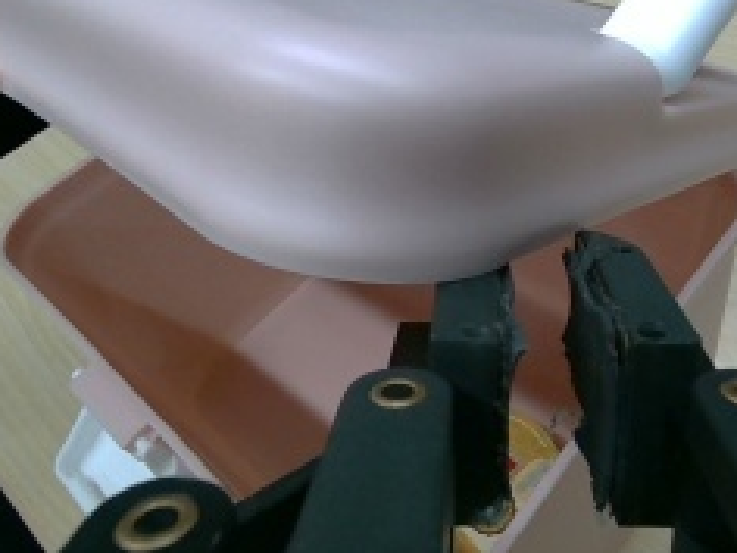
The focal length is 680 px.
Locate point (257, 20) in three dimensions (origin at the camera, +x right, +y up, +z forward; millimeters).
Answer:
(-13, 30, 82)

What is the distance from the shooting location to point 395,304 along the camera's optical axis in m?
0.347

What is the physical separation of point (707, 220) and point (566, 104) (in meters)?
0.139

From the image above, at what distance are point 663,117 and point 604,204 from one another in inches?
0.74

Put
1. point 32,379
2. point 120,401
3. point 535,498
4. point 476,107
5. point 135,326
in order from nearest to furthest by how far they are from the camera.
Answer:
point 476,107, point 535,498, point 120,401, point 135,326, point 32,379

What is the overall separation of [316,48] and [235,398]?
0.283 m

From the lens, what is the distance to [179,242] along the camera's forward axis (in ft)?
1.041

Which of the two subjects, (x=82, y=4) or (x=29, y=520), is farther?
(x=29, y=520)

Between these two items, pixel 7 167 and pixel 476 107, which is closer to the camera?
pixel 476 107

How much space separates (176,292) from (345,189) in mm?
264

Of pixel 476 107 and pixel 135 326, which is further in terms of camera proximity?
pixel 135 326

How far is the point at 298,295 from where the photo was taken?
37.2cm

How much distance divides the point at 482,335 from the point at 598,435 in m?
0.020

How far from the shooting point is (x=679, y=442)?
7.2 centimetres

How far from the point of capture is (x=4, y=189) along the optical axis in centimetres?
52.9

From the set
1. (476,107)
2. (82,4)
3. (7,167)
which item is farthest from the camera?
(7,167)

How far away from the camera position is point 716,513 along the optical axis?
6.4 centimetres

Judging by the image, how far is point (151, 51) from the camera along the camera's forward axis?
0.297 ft

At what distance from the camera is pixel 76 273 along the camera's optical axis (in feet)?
0.954

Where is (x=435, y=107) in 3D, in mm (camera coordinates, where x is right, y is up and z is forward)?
(8, 19, 74)

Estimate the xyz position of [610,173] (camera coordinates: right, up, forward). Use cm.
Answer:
(3.5, 1.5, 9.5)

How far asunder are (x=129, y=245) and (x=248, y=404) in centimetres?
9.2

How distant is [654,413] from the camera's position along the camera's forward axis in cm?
7.2
